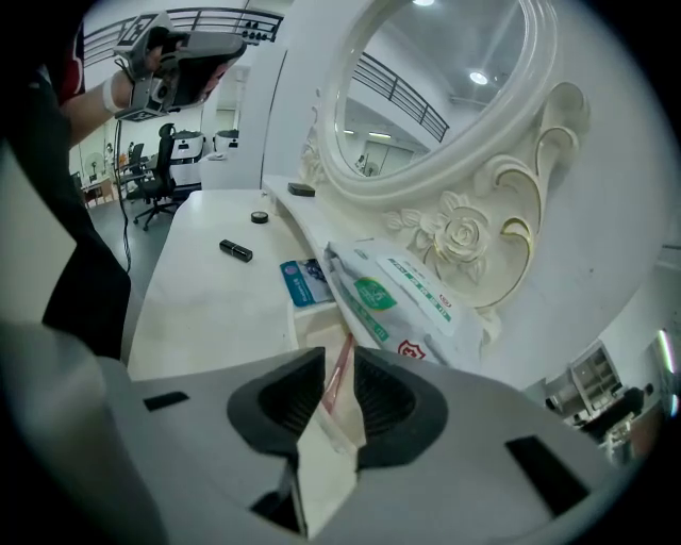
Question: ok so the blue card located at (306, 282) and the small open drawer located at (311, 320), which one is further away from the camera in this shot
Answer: blue card

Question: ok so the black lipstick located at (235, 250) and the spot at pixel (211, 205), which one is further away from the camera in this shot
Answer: spot at pixel (211, 205)

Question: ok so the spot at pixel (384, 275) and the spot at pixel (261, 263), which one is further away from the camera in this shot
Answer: spot at pixel (261, 263)

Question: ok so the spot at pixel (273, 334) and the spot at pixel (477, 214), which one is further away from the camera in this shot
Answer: spot at pixel (273, 334)

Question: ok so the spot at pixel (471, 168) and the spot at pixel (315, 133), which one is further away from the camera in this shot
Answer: spot at pixel (315, 133)

